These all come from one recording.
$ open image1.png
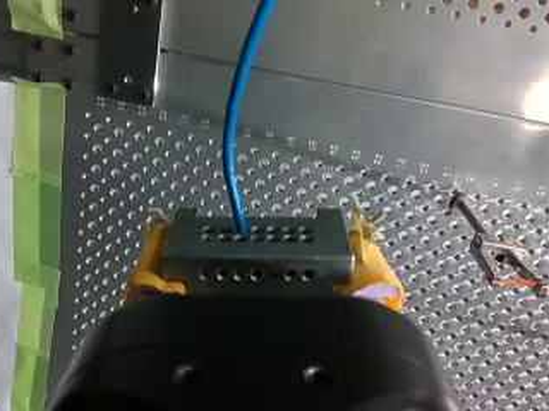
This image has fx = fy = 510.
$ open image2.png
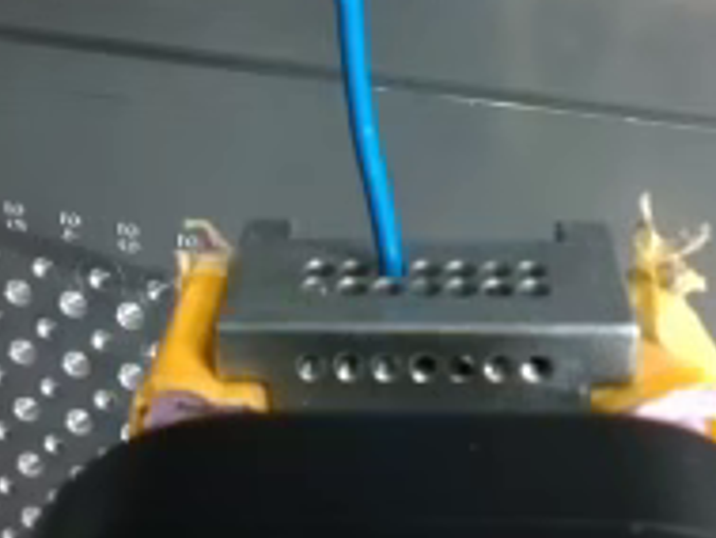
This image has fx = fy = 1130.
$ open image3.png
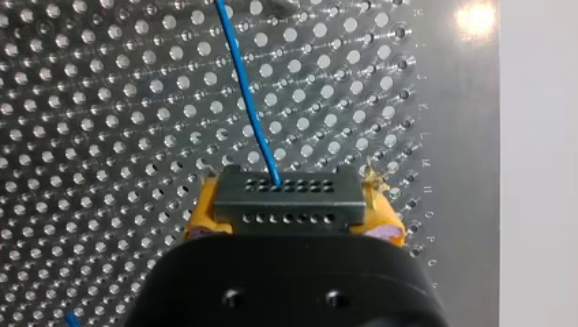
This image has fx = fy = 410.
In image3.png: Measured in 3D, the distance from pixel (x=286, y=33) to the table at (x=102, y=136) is 159 millimetres.
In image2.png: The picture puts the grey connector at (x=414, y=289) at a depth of 120 millimetres.
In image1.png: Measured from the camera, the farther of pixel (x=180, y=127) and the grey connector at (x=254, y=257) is pixel (x=180, y=127).
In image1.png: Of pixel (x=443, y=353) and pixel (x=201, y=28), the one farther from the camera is pixel (x=443, y=353).
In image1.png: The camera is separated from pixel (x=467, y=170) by 454 millimetres.
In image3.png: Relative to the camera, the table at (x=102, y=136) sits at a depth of 311 millimetres.
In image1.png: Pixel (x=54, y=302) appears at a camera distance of 546 millimetres.
